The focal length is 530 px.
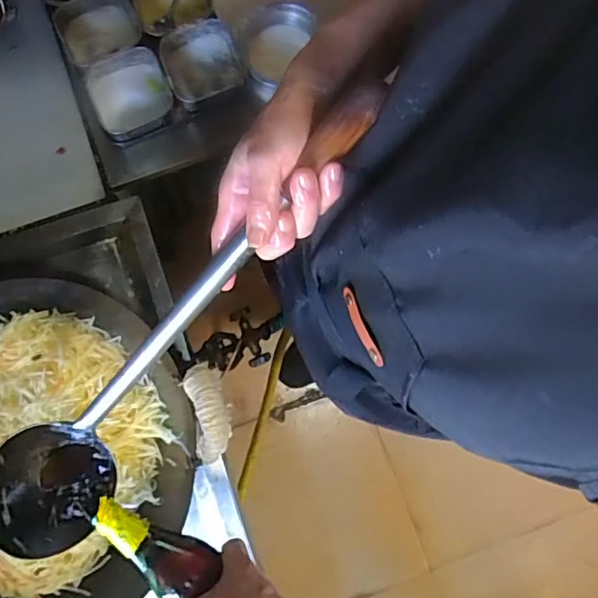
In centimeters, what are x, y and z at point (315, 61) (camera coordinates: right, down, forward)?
(1.2, -18.6, 39.1)

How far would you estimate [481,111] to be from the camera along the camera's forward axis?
0.942 feet

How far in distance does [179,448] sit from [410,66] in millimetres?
491

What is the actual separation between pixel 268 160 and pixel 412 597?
165.3 cm

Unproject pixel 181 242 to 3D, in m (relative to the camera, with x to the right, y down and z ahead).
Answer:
(-0.347, -0.172, 1.493)

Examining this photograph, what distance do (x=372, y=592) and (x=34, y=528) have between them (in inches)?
55.13

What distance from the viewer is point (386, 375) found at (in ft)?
1.51

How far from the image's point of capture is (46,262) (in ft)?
2.30

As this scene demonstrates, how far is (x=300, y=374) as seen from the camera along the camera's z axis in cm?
157.1

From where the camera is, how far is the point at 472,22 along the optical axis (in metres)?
0.30

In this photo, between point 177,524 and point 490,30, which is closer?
point 490,30

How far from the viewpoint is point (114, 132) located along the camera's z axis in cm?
66.9

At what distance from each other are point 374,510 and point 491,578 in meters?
0.35

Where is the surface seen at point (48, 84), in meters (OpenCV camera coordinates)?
(-0.378, -0.323, 0.712)

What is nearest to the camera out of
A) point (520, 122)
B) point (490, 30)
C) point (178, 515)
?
point (520, 122)

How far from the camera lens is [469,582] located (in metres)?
1.74

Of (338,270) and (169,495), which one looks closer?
(338,270)

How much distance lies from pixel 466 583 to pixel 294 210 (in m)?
1.65

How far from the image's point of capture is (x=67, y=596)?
625 millimetres

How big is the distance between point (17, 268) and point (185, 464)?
0.34 meters

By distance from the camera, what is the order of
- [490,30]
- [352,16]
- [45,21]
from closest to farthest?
[490,30], [352,16], [45,21]

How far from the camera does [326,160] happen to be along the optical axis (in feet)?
1.25

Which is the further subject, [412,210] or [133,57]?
[133,57]
